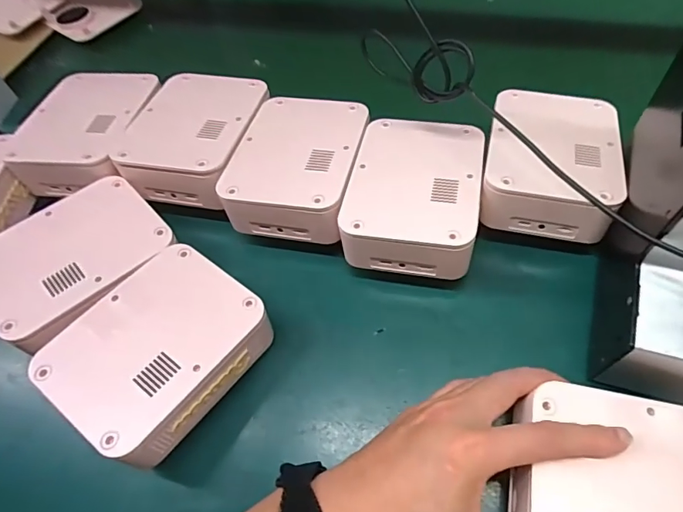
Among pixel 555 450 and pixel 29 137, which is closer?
pixel 555 450

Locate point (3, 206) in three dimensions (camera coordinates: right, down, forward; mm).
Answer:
(-277, -41, 411)

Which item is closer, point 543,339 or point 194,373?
point 194,373

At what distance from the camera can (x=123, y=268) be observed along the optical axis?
349mm

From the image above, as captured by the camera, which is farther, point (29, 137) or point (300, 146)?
point (29, 137)

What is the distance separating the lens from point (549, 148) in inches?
13.61

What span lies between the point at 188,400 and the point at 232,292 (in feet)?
0.242

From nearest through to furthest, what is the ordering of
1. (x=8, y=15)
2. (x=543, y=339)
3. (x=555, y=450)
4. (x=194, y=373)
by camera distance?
1. (x=555, y=450)
2. (x=194, y=373)
3. (x=543, y=339)
4. (x=8, y=15)

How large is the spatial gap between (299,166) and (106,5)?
413 mm

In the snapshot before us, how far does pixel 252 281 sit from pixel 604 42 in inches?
17.43

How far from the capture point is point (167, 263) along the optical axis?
0.344 meters

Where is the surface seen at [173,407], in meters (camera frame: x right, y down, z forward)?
(-0.101, 0.091, 0.292)

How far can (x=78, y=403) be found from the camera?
0.976 ft

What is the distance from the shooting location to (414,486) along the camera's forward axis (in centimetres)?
22.6

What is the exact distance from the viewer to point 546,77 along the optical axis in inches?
19.26

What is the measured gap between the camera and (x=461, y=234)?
0.313 meters

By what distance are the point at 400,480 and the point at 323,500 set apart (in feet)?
0.141

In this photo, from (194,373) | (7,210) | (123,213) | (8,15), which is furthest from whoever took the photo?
(8,15)

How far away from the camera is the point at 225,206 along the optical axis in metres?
0.369

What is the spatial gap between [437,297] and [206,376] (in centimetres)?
17.6

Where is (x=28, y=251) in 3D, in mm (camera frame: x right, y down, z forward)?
(-221, -3, 353)

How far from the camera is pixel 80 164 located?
1.309 feet

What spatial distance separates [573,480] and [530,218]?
177mm
